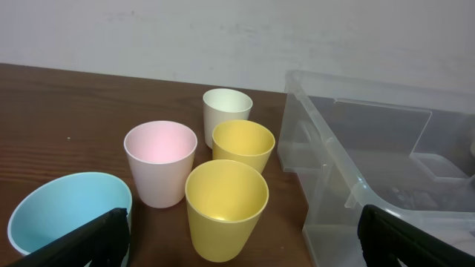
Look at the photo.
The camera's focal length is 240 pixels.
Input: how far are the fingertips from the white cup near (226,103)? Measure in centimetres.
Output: The distance separating the white cup near (226,103) from the fingertips is 30.7 cm.
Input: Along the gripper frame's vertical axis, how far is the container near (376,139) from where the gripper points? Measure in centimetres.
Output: In the gripper's own frame, the vertical correction needed to align with the container near (376,139) is 13.3 cm down.
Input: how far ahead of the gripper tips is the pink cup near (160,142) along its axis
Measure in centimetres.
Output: To be level with the pink cup near (160,142), the gripper must still advance 18.9 cm.
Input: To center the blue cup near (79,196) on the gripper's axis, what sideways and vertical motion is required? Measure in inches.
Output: The alignment correction needed for the blue cup near (79,196) in the tool frame is 5.5 in left and 2.7 in down.
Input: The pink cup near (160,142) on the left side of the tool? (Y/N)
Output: Y
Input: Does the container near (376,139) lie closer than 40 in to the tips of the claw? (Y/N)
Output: Y
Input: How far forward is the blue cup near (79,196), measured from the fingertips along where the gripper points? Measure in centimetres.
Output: Along the tool axis, the blue cup near (79,196) sits beyond the tool tip by 9.2 cm.
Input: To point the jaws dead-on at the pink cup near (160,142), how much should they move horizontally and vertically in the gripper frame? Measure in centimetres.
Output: The sideways and vertical offset from the gripper's axis to the pink cup near (160,142) is 9.6 cm left and 6.6 cm down.
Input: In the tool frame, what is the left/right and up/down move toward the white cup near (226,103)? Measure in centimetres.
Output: The alignment correction needed for the white cup near (226,103) in the gripper's frame is 2.0 cm left and 5.5 cm down.
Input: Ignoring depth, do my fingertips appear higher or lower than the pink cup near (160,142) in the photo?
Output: The fingertips are lower in the photo.
